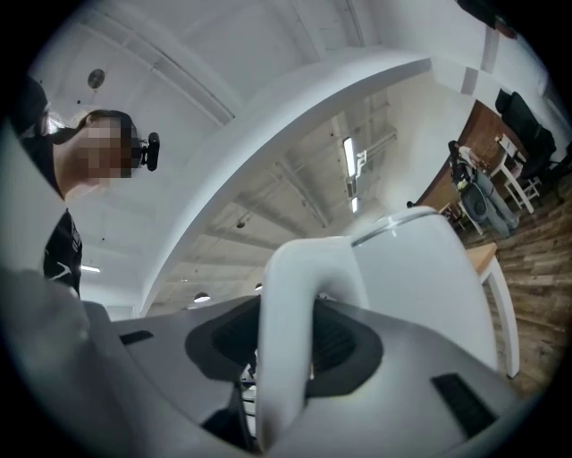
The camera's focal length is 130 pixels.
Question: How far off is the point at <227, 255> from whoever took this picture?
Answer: around 17.1 ft

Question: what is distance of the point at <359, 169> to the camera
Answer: around 10.0 ft

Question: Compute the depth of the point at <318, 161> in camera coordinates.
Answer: around 10.5 ft

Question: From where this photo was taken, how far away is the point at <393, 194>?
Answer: around 14.1 ft

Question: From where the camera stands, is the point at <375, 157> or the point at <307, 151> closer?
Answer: the point at <307, 151>

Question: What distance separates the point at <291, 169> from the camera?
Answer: around 9.9 ft

